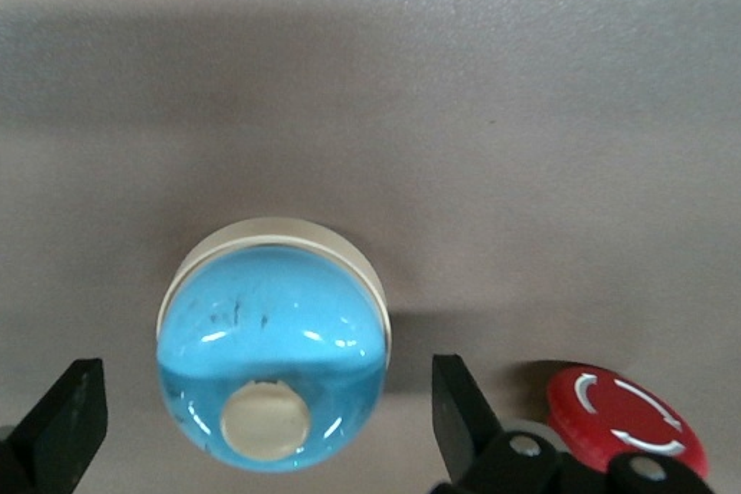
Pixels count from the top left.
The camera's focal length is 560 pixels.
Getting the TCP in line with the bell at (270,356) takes 0.3 cm right and 2.1 cm up.
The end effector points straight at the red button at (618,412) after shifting 9.3 cm right and 0.4 cm down.
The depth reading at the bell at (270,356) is 12.4 cm.
